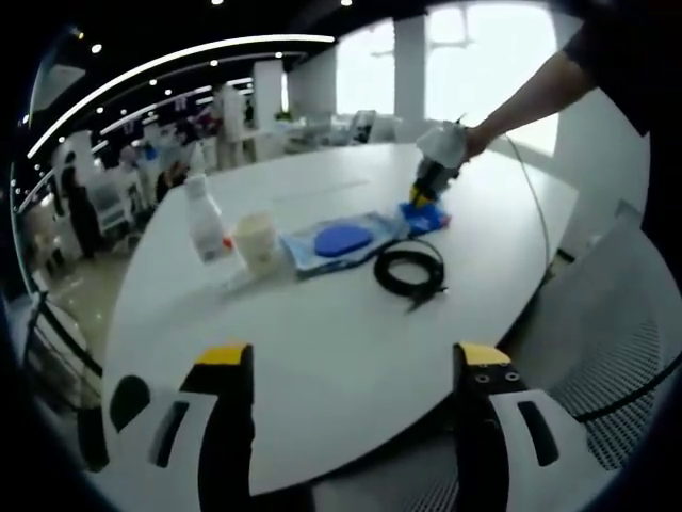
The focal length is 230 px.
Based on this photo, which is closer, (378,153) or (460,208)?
(460,208)

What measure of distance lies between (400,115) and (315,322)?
10.936 ft

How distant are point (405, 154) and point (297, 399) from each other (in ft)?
3.91

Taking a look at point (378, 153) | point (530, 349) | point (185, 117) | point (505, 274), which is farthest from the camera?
point (185, 117)

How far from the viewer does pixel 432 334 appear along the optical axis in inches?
9.91

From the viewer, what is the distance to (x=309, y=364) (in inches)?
8.84

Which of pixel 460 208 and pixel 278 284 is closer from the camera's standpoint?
pixel 278 284

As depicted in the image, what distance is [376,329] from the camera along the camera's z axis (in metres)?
0.26

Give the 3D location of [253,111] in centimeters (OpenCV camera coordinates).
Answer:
(-235.4, -340.6, 435.2)

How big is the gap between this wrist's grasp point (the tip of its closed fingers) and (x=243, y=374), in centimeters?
6.2

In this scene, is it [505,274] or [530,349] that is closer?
[530,349]

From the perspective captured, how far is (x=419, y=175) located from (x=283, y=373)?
15.68 inches

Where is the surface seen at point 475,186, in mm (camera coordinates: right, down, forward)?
(458, -241, 711)

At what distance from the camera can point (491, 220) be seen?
0.49 m

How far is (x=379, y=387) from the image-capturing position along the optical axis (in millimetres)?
201

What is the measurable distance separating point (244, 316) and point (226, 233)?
0.12 meters

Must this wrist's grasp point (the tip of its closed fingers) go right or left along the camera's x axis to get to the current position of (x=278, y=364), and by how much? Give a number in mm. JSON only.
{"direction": "left", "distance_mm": 77}

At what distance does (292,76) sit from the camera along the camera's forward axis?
467.2 cm

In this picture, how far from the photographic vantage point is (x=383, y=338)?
252mm

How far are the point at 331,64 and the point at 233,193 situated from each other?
4678mm

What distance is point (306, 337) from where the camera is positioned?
0.832 feet

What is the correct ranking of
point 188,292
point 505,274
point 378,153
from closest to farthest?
point 188,292
point 505,274
point 378,153

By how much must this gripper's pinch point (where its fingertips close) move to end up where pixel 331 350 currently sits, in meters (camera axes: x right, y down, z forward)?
(-0.018, 0.061, 0.116)

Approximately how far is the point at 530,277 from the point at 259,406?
0.46 meters

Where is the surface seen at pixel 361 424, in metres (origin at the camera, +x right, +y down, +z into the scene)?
(0.011, 0.162, 0.169)

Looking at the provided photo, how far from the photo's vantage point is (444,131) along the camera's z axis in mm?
292

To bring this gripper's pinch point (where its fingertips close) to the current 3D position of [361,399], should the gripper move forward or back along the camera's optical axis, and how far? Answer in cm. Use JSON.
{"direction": "forward", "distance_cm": 6.7}
